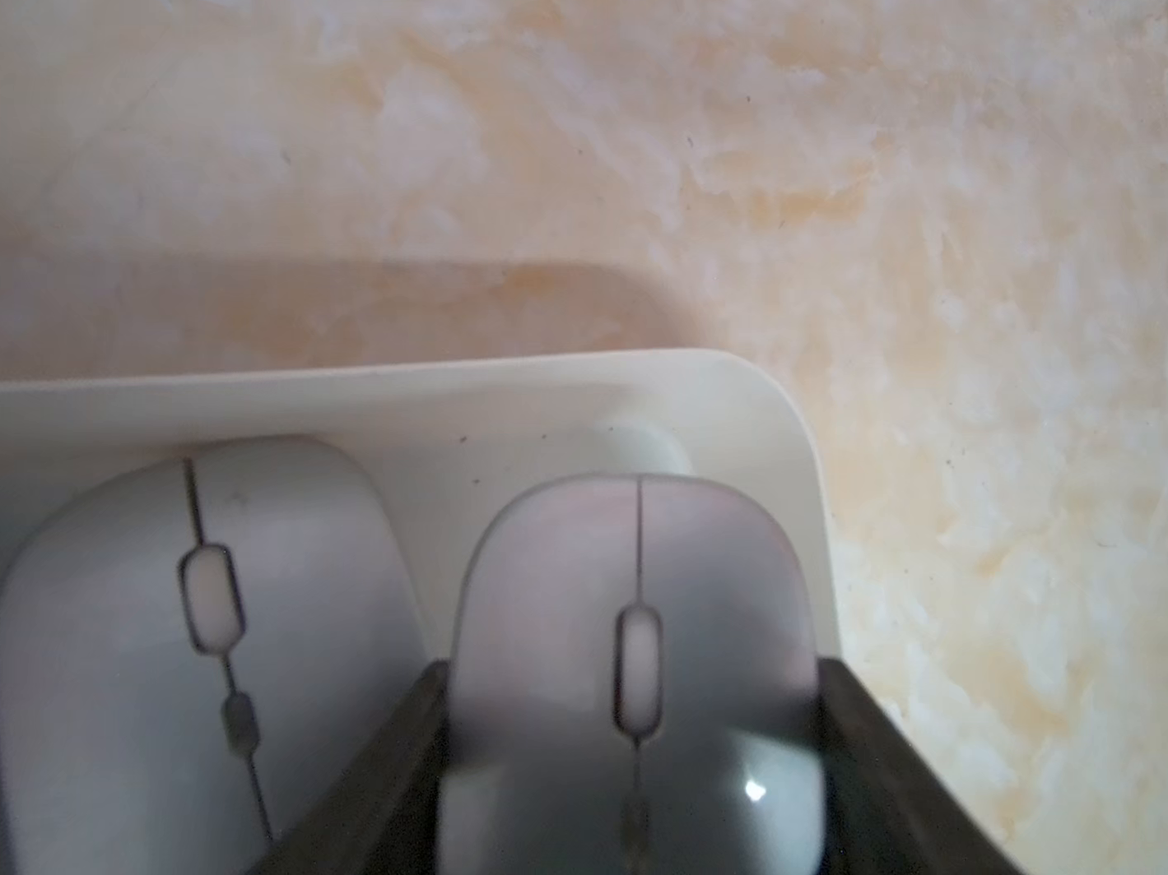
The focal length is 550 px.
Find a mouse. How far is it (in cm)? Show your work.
Pixel: (633, 663)
Opposite edges: (449, 677), (816, 677)
Span in pixels = 816 - 449 = 367 px
Real span: about 5.4 cm
Depth = focal length * real span / span in pixels = 550 * 5.4 / 367 = 8.1 cm
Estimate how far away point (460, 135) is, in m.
0.140
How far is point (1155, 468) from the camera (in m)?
0.245
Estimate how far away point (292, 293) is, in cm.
11.9
